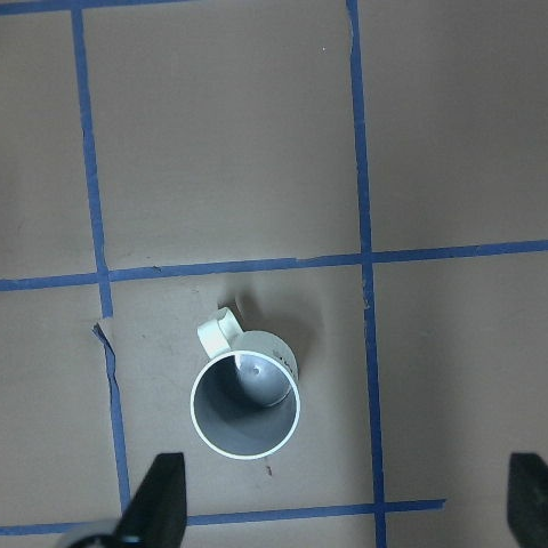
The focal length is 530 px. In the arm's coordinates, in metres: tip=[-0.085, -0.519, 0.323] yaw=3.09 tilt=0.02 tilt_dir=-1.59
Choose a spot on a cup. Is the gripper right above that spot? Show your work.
Cup: at (244, 396)
Going straight down, the gripper lands at: (316, 309)
Error right in the picture ~ -0.066 m
Error up in the picture ~ -0.080 m
Picture right, in the arm's axes = (cos(yaw), sin(yaw)) = (cos(3.09), sin(3.09)) = (-0.999, 0.052)
Picture up, in the arm's axes = (-sin(yaw), cos(yaw)) = (-0.052, -0.999)
Move = error right * picture right + error up * picture up = -0.066 * (-0.999, 0.052) + (-0.080) * (-0.052, -0.999) = (0.070, 0.076) m
Goal = tip + move = (-0.085, -0.519) + (0.070, 0.076) = (-0.015, -0.443) m
Distance to move = sqrt(0.070**2 + 0.076**2) = 0.103 m
Lined up (within 0.02 m)? 0.103 >= 0.02, so no
